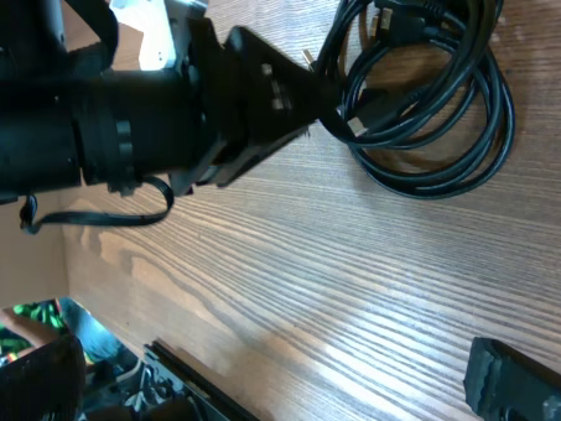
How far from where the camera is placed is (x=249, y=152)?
0.203 metres

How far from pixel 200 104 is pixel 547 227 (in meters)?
0.200

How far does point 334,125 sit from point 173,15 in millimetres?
114

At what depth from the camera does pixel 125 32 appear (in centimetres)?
53.5

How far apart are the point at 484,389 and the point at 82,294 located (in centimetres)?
87.1

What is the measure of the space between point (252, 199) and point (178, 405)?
27.4 centimetres

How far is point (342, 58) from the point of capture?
302 millimetres

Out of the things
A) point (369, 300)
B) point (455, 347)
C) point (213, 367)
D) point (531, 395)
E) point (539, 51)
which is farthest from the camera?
point (213, 367)

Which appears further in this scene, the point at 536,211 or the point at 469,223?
the point at 469,223

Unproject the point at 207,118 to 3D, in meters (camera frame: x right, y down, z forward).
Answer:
(-0.033, -0.042, 0.184)

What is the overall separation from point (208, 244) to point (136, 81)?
0.971 ft

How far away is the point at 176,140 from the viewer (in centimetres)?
19.6

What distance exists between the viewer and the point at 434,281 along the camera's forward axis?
0.275 meters

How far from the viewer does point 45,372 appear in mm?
80

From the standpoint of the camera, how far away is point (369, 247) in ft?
1.013

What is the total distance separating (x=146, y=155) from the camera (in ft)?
0.627

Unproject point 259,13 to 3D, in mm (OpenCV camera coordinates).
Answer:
(-19, -176, 357)

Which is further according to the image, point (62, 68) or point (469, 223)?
point (469, 223)

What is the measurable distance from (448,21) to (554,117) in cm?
7.8

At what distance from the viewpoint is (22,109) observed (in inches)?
6.34

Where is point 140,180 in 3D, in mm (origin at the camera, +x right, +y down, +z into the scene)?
(-71, -15, 203)

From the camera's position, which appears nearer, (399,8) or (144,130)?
(144,130)

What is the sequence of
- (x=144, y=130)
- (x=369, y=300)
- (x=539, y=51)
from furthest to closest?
(x=369, y=300) → (x=539, y=51) → (x=144, y=130)
